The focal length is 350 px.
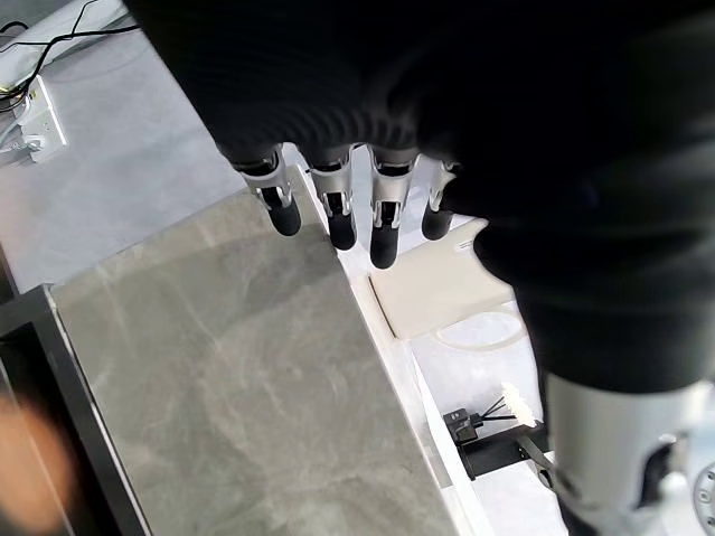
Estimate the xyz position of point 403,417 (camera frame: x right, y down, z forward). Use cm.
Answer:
(2.1, 6.8, 15.3)

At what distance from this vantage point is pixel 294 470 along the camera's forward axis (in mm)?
162

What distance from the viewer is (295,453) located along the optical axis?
16.2cm

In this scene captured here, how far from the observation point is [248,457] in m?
0.167

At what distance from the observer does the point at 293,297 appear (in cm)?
16.3

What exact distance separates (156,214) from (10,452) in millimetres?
535

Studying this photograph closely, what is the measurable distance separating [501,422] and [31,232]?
3.137ft

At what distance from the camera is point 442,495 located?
148 mm

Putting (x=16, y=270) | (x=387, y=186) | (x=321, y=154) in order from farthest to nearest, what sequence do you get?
1. (x=16, y=270)
2. (x=387, y=186)
3. (x=321, y=154)

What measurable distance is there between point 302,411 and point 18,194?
85.5 centimetres

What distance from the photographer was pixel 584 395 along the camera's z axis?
65mm

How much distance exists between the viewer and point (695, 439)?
7.9cm

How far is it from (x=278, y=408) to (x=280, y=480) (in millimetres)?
35

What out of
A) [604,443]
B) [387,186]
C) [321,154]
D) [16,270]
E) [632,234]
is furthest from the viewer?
[16,270]

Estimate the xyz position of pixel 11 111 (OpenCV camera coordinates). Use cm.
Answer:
(-66.9, -30.3, 69.6)

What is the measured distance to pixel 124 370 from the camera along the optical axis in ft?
0.616

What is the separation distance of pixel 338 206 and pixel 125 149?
2.330 ft

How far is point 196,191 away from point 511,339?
2.146 feet

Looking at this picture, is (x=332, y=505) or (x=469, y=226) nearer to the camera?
(x=332, y=505)

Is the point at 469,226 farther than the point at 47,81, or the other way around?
the point at 47,81

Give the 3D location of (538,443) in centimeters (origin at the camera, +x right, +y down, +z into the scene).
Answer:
(28.1, 27.3, 51.7)

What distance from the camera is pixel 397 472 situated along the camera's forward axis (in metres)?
0.153

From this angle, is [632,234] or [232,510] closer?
[632,234]
